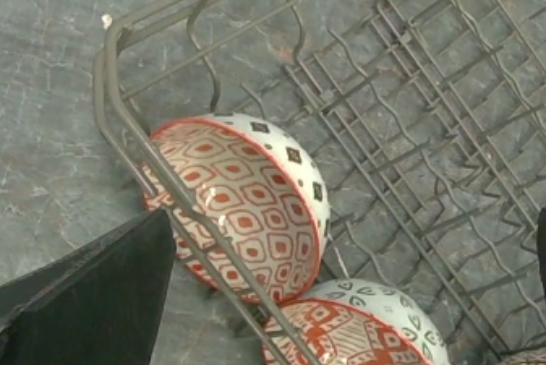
How far would the fingers have to move in a straight line to touch the red-patterned bowl at (245, 190) in mm? A rough figure will do.
198
